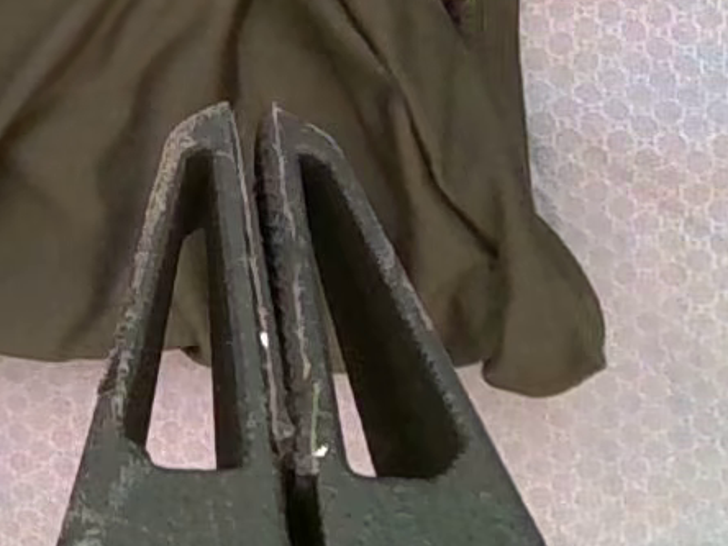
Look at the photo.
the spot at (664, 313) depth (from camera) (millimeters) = 304
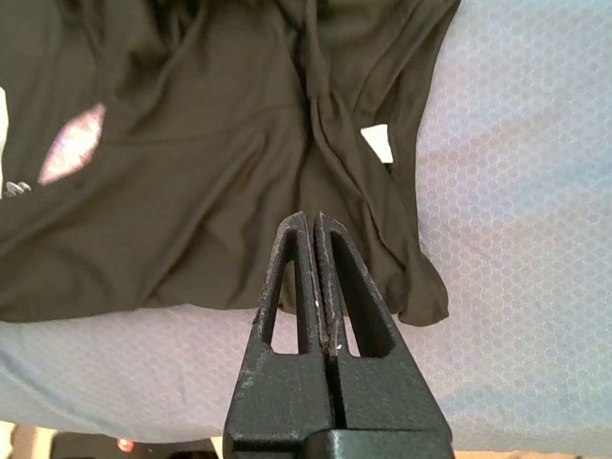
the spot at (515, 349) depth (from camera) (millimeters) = 277
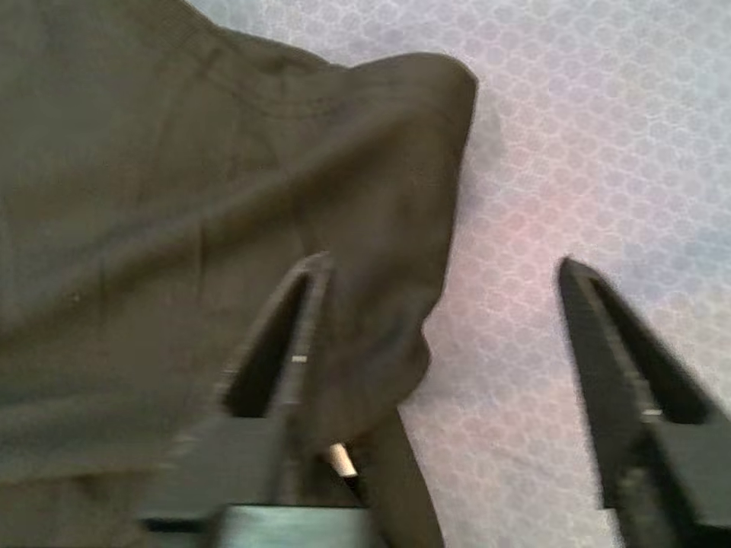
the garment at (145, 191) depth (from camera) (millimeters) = 150
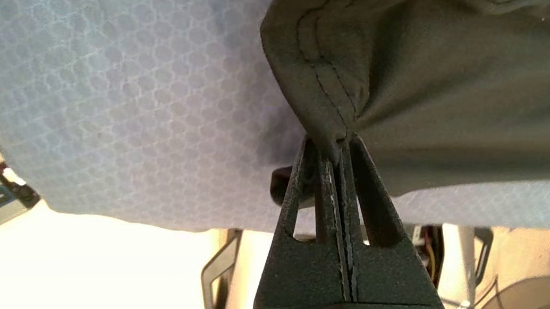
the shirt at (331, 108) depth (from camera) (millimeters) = 120
